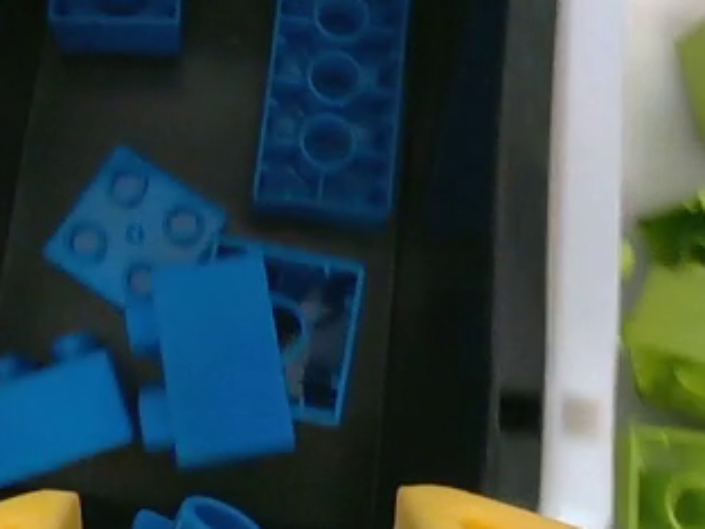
Compare the depth of the point at <338, 84> and the point at <194, 338>; which is closer to the camera? -> point at <194, 338>
Less than 400 millimetres from the camera: is that where the point at <638, 370> is? Write 1 for yes and 0 for no. -> 1
Please tell me the depth of the point at <332, 478> as seen from the camera. (Unit: millimeters) Digits only. -> 215
Depth estimate for the point at <631, 298>, please. (Unit: millimeters) Digits only. -> 224
Calculate the distance from the point at <426, 21> to the point at <338, 84>. (Unit: millimeters) Digits only. -> 26
Could you estimate how far the point at <426, 21> is from the camera in millimeters? Digits only. -> 213
